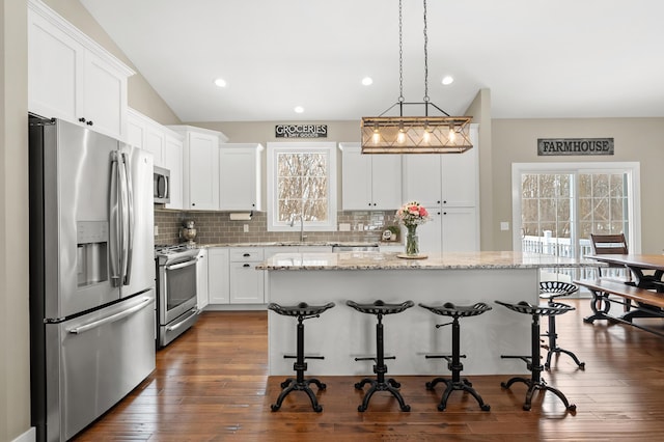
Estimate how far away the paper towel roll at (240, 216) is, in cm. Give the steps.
Edge pixels: (229, 216), (252, 216)
True size ≈ 33.6 cm
Size in pixels = 252 − 229 = 23 px
Focal length ≈ 390 px
Distance = focal length × true size ÷ size in pixels = 390 × 33.6 ÷ 23 = 569.7 cm
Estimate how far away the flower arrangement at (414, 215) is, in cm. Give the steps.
Edge pixels: (395, 216), (429, 216)
True size ≈ 28.6 cm
Size in pixels = 429 − 395 = 34 px
Distance = focal length × true size ÷ size in pixels = 390 × 28.6 ÷ 34 = 328.1 cm
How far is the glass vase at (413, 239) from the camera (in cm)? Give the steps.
Edge pixels: (412, 224), (412, 255)
True size ≈ 26.7 cm
Size in pixels = 255 − 224 = 31 px
Distance = focal length × true size ÷ size in pixels = 390 × 26.7 ÷ 31 = 335.9 cm
